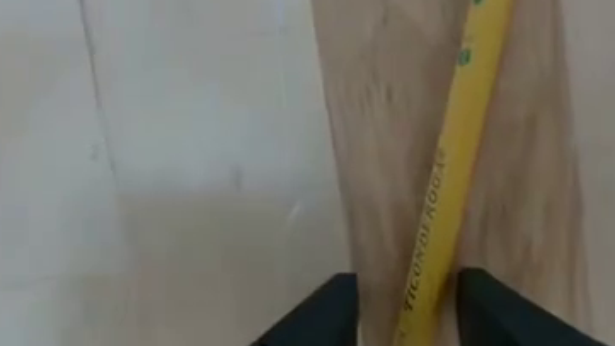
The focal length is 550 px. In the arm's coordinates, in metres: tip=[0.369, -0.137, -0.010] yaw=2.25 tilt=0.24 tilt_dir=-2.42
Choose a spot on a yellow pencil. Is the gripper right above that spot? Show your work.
Yellow pencil: pixel (440, 224)
Spot straight below the gripper: (410, 299)
Offset right in the picture ≈ 0.005 m
Offset up in the picture ≈ 0.016 m
Picture right, in the arm's axes = (cos(yaw), sin(yaw)) = (cos(2.25), sin(2.25)) = (-0.628, 0.778)
Picture up, in the arm's axes = (-sin(yaw), cos(yaw)) = (-0.778, -0.628)
Move = offset right × picture right + offset up × picture up = 0.005 × (-0.628, 0.778) + 0.016 × (-0.778, -0.628) = (-0.016, -0.006) m
Target = tip + move = (0.369, -0.137) + (-0.016, -0.006) = (0.353, -0.143) m
Length of the move = √((-0.016)² + (-0.006)²) = 0.017 m
Lined up (within 0.02 m)? 0.017 < 0.02, so yes
